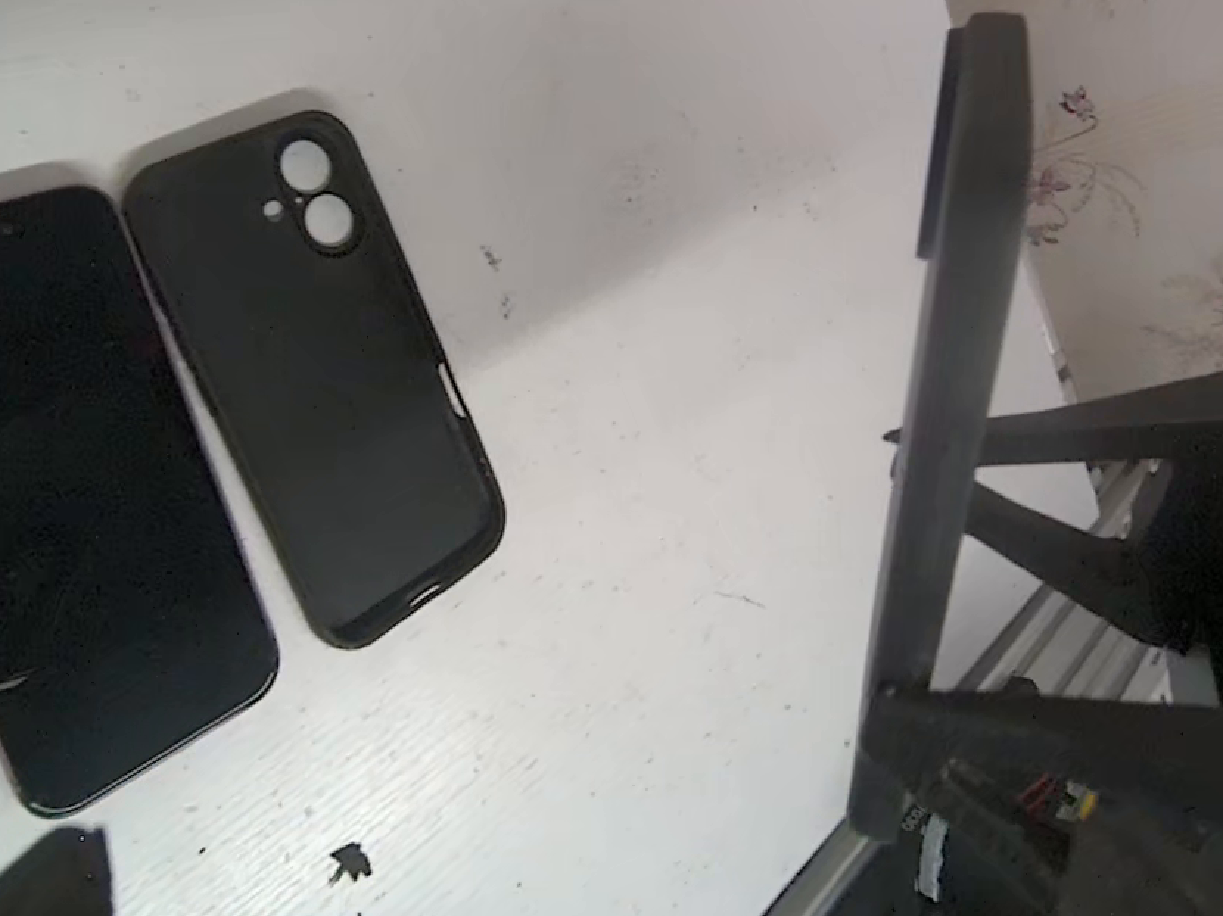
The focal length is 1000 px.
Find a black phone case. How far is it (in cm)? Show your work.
Pixel: (301, 327)
Opposite edges: (219, 140), (431, 597)
Span in the image = sqrt((431 - 219)**2 + (597 - 140)**2) = 504 px
Real span ~ 15.1 cm
Depth = focal length * real span / span in the image = 1000 * 15.1 / 504 = 30.0 cm
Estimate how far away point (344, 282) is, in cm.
32.3
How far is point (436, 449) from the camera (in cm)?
33.5
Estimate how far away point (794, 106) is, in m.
0.479
